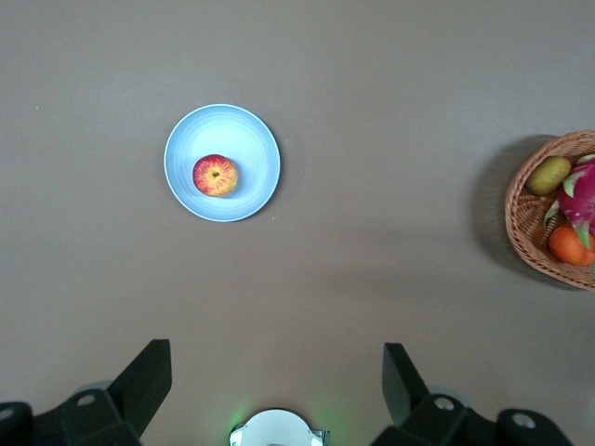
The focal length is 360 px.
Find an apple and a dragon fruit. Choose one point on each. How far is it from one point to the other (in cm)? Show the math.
Apple: at (216, 171), depth ≈ 57.8 cm
Dragon fruit: at (575, 202), depth ≈ 57.4 cm
Difference in the image plane ≈ 57.9 cm
Depth difference = 57.8 − 57.4 = 0.4 cm
Total distance = √(difference in the image plane² + depth difference²) = √(57.9² + 0.4²) = 57.9 cm
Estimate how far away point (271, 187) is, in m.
0.62
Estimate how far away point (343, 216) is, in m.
0.65
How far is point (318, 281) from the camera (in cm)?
67.5
